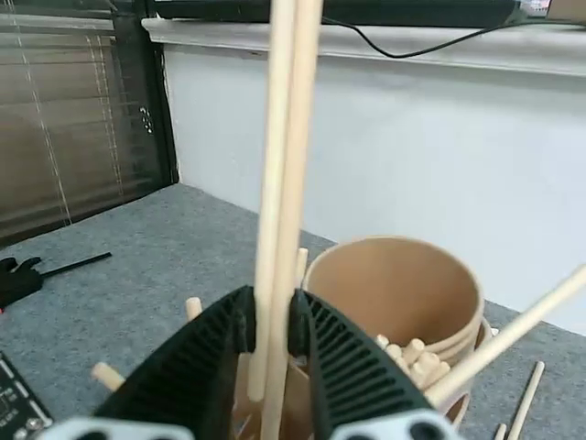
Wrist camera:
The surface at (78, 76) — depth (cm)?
59.2 cm
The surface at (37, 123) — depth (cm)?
56.8 cm
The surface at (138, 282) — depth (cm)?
46.9 cm
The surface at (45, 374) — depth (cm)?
35.0 cm
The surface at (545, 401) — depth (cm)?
33.4 cm
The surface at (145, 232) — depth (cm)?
57.2 cm
